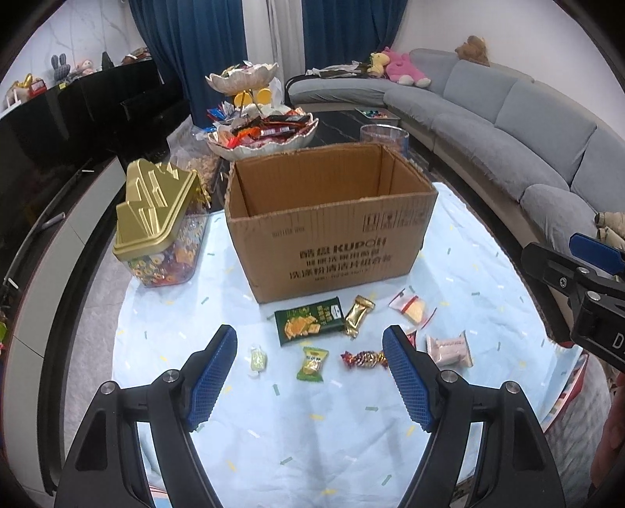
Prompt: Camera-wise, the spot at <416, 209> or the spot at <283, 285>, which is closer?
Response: the spot at <416, 209>

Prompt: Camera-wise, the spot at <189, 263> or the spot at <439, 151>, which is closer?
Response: the spot at <189, 263>

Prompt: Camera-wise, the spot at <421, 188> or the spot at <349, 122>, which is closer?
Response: the spot at <421, 188>

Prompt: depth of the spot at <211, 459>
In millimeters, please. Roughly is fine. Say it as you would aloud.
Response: one hundred ninety-five millimetres

